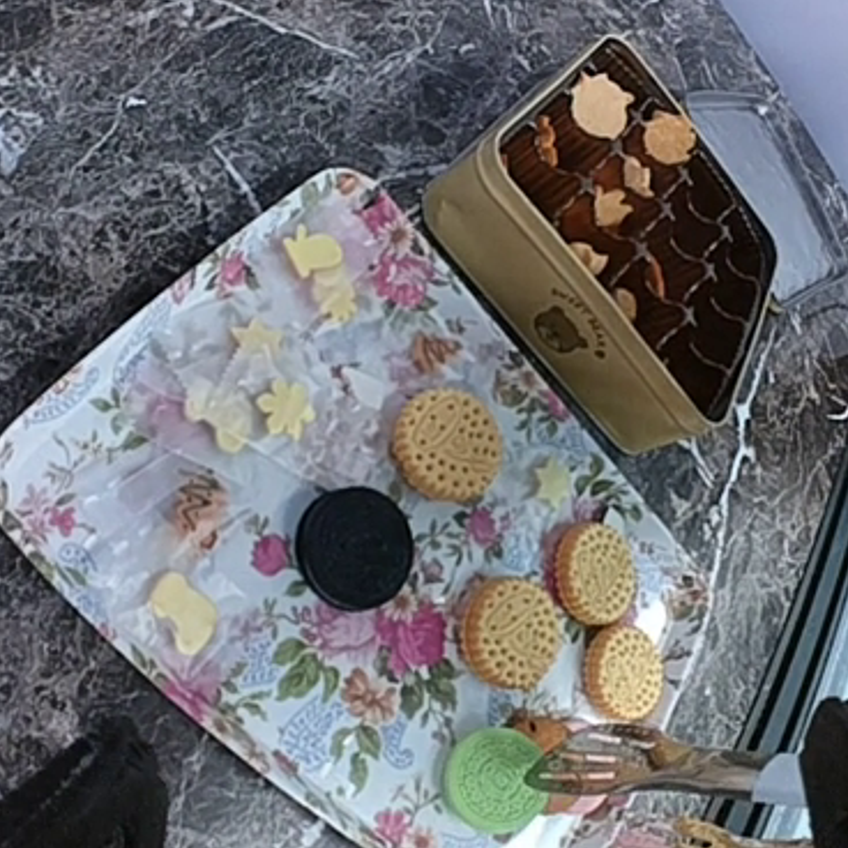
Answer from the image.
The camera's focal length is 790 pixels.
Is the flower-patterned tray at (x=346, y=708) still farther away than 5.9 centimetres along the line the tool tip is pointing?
Yes.
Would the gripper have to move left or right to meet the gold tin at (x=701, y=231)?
right
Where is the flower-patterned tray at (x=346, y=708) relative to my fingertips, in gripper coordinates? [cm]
left 4.8, down 14.4, forward 12.8
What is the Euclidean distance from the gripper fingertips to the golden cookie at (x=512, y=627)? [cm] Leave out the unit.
23.2
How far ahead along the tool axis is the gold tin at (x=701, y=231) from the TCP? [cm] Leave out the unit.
36.4
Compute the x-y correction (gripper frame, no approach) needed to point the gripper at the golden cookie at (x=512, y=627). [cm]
right 1.5, down 14.8
